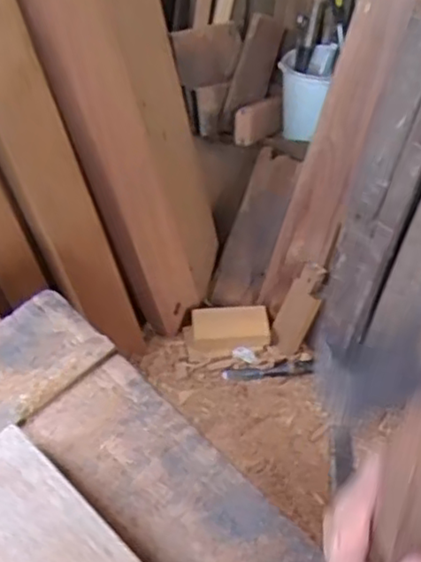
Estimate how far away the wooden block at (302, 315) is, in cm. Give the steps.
Endpoints: (321, 266), (278, 351)
Real size ≈ 20.6 cm
Apparent size = √((321 − 278)² + (351 − 266)²) = 95 px
Focal length ≈ 670 px
Depth = focal length × real size / apparent size = 670 × 20.6 / 95 = 145.3 cm
